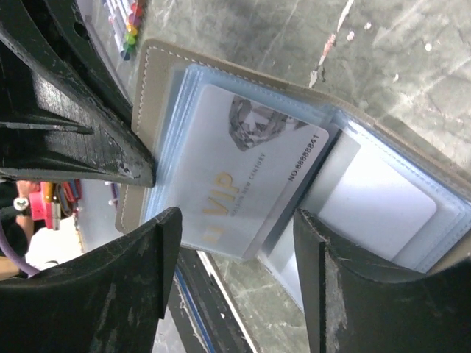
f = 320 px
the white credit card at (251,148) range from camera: 13.3 cm
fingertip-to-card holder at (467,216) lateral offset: 7.7 cm right
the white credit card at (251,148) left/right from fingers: 0.6 cm right
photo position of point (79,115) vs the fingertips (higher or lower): higher
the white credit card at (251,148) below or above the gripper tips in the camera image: above
